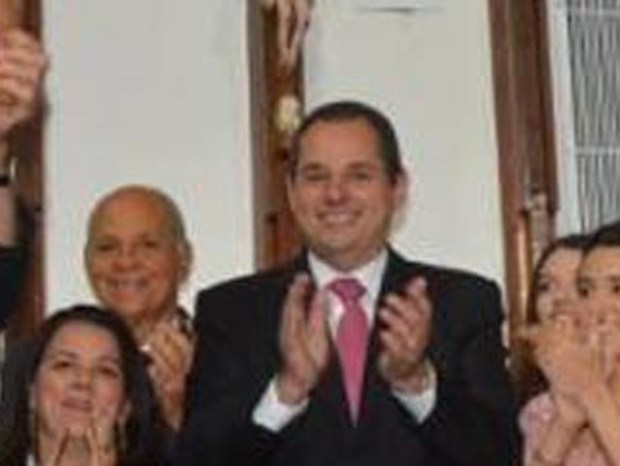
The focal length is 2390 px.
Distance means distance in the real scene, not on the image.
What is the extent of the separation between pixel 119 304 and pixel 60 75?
1.33 m

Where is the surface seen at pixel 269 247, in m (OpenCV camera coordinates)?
(-0.09, 0.03, 5.17)

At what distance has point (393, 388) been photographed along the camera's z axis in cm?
330

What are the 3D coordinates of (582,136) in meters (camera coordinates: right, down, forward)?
(0.62, -0.22, 5.47)

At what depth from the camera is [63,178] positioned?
517 centimetres

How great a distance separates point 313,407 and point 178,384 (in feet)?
1.17

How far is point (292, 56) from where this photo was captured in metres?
5.13

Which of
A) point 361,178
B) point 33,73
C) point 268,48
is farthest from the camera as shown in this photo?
point 268,48

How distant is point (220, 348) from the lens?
11.5ft

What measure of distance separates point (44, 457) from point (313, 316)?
18.3 inches

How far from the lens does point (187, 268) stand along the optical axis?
4.20 meters

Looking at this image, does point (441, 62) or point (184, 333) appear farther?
point (441, 62)

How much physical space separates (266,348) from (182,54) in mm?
1926

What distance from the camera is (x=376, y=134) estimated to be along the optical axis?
353 centimetres

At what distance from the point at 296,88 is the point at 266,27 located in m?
0.15

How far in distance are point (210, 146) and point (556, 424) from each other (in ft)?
6.72

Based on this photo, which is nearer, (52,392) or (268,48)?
(52,392)

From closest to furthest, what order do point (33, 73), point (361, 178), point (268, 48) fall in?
1. point (33, 73)
2. point (361, 178)
3. point (268, 48)

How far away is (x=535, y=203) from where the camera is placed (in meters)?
5.35

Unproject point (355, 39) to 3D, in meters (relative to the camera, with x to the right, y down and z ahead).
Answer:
(0.10, -0.44, 5.41)

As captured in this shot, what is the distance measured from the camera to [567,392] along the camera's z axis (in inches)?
131

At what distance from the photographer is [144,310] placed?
13.1ft

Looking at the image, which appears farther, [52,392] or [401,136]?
[401,136]
